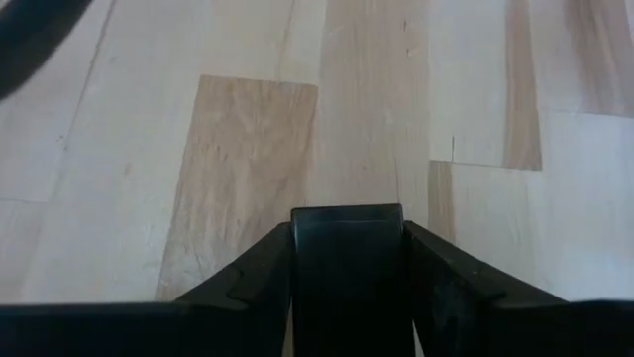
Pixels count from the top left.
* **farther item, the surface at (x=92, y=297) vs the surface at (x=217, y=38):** the surface at (x=217, y=38)
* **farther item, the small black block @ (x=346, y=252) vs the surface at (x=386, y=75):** the surface at (x=386, y=75)
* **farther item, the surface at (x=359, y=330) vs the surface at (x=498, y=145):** the surface at (x=498, y=145)
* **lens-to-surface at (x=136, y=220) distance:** 11 cm
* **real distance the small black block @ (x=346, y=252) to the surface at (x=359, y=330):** 2 cm
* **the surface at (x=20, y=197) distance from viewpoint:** 11 cm
